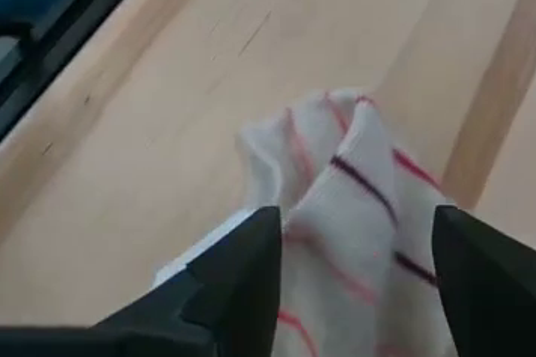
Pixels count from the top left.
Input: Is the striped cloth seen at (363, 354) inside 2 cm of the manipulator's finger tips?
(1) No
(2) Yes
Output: (1)
